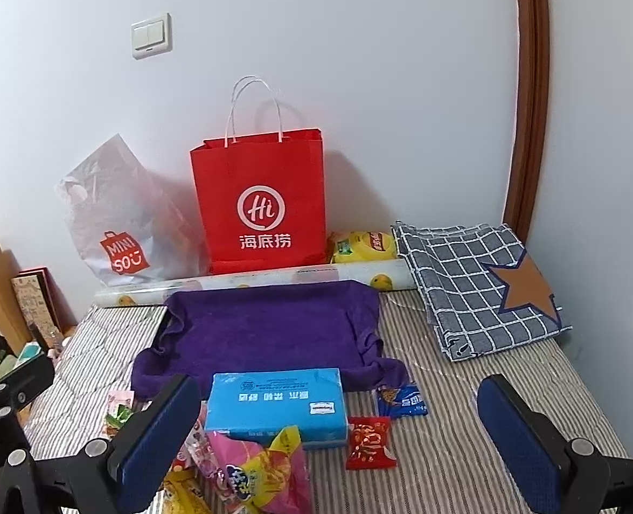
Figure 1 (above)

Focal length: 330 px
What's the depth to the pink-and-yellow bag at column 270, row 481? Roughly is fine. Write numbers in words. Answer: twenty-five centimetres
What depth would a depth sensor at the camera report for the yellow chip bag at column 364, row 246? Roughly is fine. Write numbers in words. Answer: sixty-seven centimetres
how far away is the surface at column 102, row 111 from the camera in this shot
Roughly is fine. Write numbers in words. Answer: fifty-seven centimetres
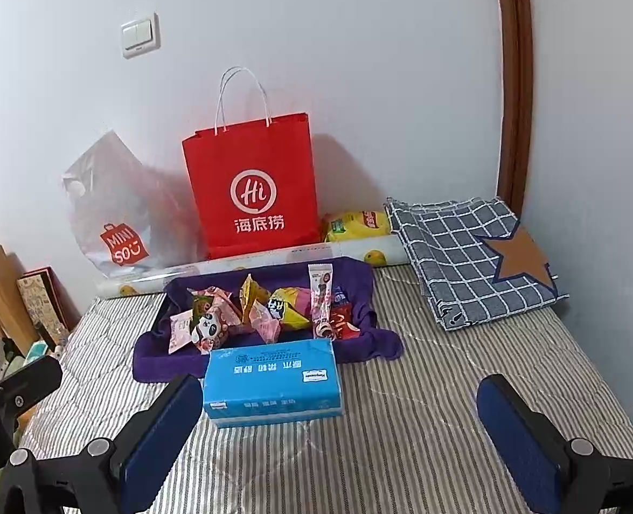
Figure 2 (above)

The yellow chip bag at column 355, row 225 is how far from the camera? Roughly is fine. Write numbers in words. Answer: sixty-eight centimetres
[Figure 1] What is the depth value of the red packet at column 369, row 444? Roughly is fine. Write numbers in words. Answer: thirty-two centimetres
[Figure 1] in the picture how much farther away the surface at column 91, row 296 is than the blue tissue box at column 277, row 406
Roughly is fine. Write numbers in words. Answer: forty-six centimetres
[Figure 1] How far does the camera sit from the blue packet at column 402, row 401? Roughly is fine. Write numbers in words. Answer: thirty-eight centimetres
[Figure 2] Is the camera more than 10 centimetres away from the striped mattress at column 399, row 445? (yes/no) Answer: yes
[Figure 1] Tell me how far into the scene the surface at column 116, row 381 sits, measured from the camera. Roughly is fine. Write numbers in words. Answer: forty-three centimetres
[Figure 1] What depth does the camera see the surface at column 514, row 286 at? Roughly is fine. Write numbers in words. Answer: fifty-four centimetres
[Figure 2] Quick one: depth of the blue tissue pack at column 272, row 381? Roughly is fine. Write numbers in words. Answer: thirty-four centimetres
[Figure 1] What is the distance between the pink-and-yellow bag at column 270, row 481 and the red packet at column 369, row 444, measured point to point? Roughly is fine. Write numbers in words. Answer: twelve centimetres
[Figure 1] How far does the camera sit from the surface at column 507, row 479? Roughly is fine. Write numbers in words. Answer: twenty-seven centimetres
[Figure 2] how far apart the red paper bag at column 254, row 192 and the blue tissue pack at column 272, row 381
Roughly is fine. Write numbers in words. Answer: thirty-six centimetres
